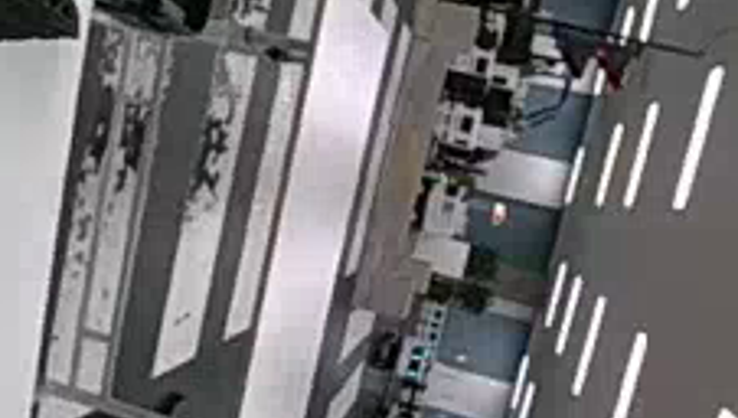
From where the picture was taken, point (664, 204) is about 23.2 feet away.
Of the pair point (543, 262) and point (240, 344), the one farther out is point (543, 262).
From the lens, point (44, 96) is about 1.7 feet away.
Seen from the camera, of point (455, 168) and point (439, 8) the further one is point (455, 168).
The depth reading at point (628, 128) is 32.5 feet.
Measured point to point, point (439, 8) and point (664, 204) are 9.6 feet apart.
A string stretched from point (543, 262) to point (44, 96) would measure 43.4 feet.
